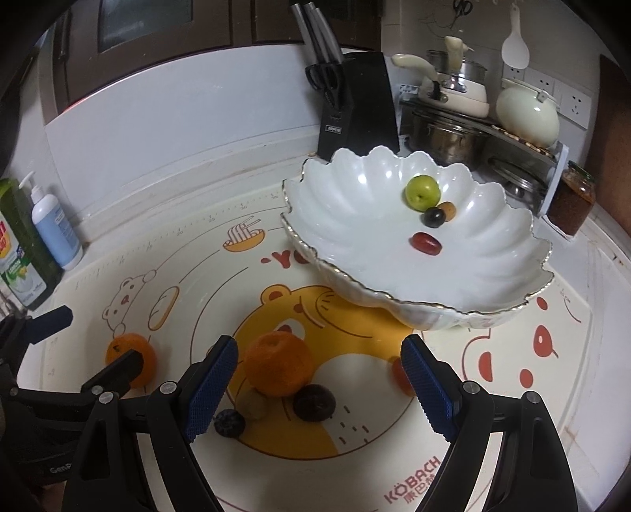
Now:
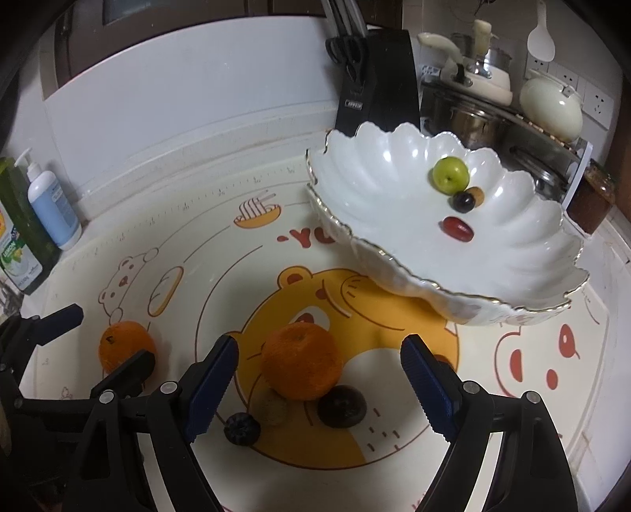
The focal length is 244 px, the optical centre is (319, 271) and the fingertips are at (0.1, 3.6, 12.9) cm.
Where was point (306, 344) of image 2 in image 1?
[280, 348]
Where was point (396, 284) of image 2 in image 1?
[354, 297]
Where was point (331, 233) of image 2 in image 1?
[303, 255]
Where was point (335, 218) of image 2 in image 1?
[303, 242]
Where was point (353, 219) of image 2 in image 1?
[327, 242]
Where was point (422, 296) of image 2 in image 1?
[381, 306]
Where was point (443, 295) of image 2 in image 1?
[394, 304]
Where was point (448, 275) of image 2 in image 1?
[413, 286]
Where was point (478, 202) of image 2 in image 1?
[449, 216]
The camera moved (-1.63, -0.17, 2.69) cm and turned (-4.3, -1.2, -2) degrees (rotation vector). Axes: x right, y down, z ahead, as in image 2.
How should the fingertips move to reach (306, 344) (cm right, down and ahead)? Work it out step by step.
Same point in image 1: (280, 348)
Lens distortion: too large to triangulate
Depth by eye ≈ 12.0 cm
Right of the camera ≈ -0.6 cm
Down from the camera ≈ 3.8 cm
From the fingertips = (right, down, depth) - fingertips = (-0.6, 3.8, 12.0) - (0.1, 3.6, 12.9) = (-0.7, 0.2, -0.9) cm
If I closed now, would that point be between the fingertips? yes
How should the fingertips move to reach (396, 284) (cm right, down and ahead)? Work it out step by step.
Same point in image 1: (354, 297)
Lens distortion: small
With the camera's turn undone = (354, 297) rotated by (4.3, 1.2, 2) degrees = (358, 280)
Disparity in x = 358 - 396 = -38 px
Pixels from centre = 358 - 319 = 39 px
Depth = (focal length * move right - pixels from centre * move ahead) / disparity = (244 * (-1.63) - 39 * 2.69) / (-38) = (-397.72 - 104.91) / (-38) = -502.63 / (-38) = 13.2 cm
Right of the camera ≈ 4.4 cm
Down from the camera ≈ 0.8 cm
From the fingertips = (right, down, depth) - fingertips = (4.4, 0.8, 13.2) - (0.1, 3.6, 12.9) = (4.3, -2.8, 0.3) cm
If I closed now, would that point be between the fingertips? no
